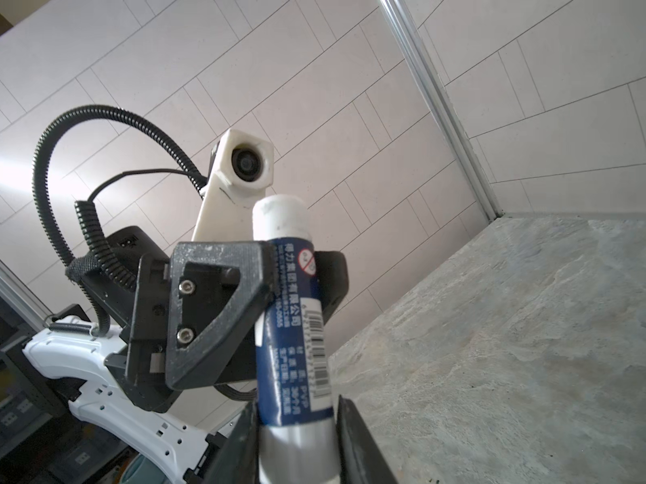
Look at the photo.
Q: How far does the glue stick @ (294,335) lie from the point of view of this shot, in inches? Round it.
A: 3 inches
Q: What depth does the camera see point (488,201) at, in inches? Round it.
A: 30 inches
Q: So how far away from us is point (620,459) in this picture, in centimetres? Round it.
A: 27 centimetres
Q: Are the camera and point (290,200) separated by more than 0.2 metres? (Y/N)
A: N
